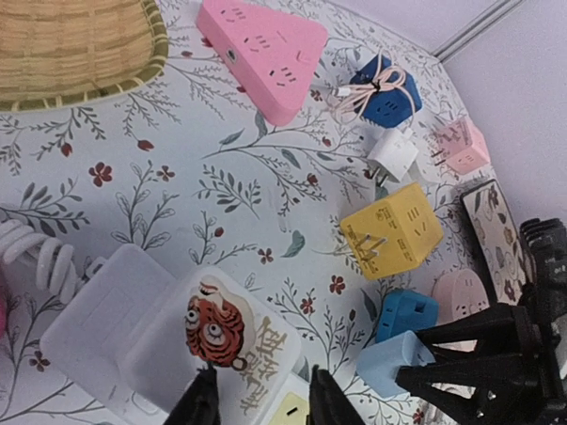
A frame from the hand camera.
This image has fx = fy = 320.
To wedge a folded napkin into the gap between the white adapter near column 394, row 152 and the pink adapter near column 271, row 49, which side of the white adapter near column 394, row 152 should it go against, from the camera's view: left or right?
left

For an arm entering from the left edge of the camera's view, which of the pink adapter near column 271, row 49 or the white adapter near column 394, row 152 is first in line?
the pink adapter

